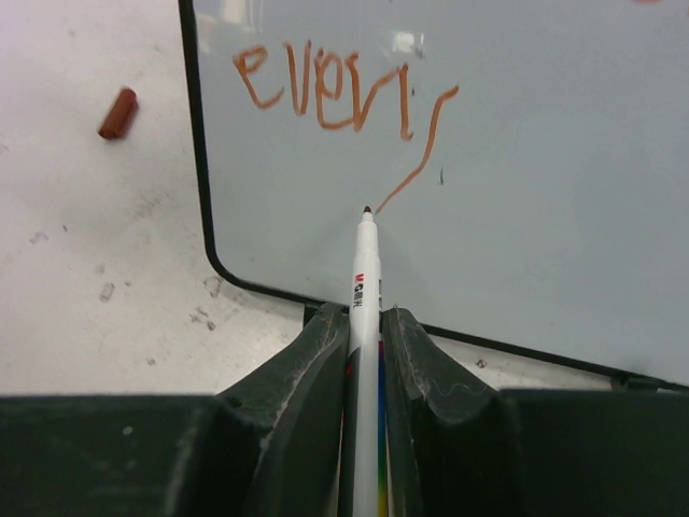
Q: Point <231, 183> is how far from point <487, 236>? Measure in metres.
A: 0.116
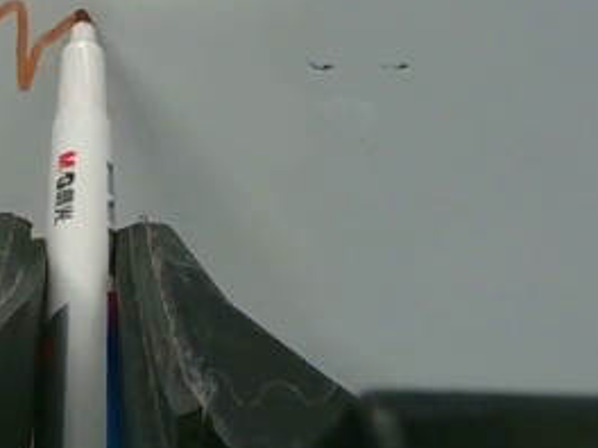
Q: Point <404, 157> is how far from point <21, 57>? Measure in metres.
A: 0.077
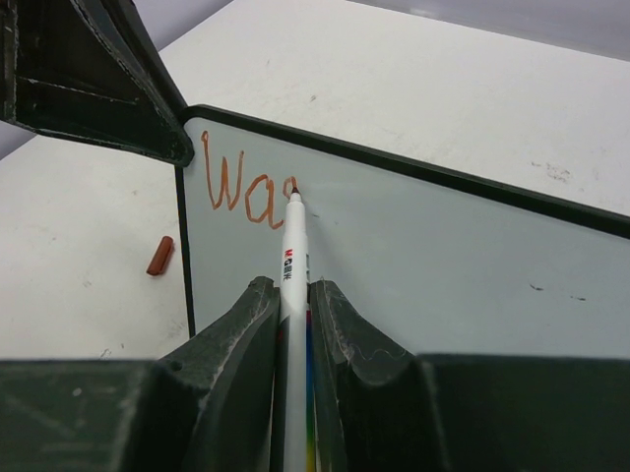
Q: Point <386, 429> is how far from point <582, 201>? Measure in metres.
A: 0.420
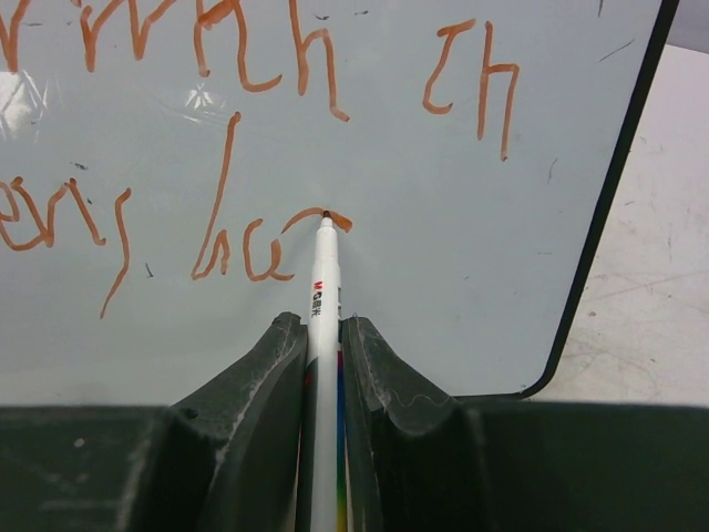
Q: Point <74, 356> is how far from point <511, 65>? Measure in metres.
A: 0.213
